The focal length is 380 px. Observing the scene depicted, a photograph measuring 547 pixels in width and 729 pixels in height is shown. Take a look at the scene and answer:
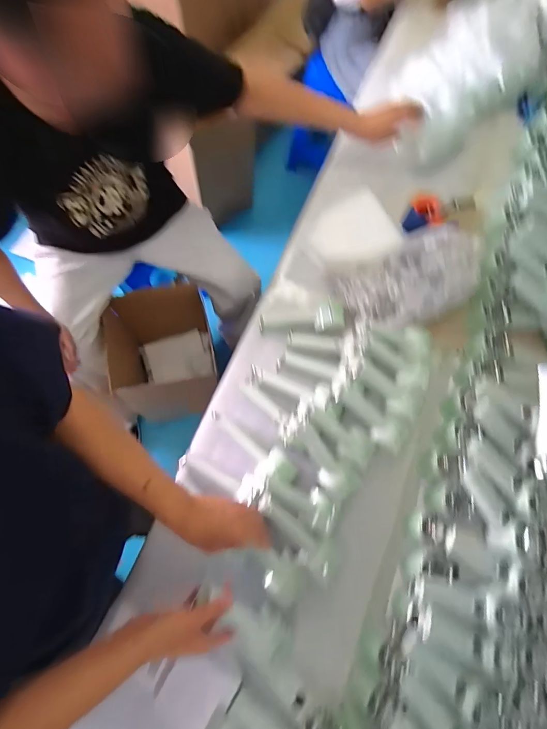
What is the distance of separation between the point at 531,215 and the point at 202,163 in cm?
99.4

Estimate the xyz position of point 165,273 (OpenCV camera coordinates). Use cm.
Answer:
(-32.2, -27.2, 112.7)

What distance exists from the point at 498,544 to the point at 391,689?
0.291 m

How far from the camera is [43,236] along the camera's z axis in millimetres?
1008

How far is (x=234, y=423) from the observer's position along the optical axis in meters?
0.727

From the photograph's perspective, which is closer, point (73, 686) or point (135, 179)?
point (73, 686)

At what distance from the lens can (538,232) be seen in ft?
2.730

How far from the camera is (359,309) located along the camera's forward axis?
73.0 cm

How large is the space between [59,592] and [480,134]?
1211 millimetres

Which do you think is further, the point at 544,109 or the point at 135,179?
the point at 544,109

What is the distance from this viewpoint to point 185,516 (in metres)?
0.532

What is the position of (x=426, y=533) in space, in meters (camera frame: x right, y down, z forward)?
(0.270, 0.297, 0.664)

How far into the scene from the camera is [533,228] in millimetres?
835

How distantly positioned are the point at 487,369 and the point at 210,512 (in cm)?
59.8

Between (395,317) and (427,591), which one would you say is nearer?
(427,591)

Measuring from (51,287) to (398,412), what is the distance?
2.913 ft

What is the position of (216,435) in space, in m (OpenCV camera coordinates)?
(-0.108, 0.134, 0.714)

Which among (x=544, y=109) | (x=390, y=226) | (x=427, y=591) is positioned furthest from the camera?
(x=544, y=109)

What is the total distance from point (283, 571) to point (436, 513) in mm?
287

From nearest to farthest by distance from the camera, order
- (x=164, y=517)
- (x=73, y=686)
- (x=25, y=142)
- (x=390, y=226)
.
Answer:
(x=73, y=686) < (x=164, y=517) < (x=25, y=142) < (x=390, y=226)

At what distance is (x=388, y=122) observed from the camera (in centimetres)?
90.3

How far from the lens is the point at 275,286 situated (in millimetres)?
843

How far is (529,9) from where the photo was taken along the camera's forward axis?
1.033 meters
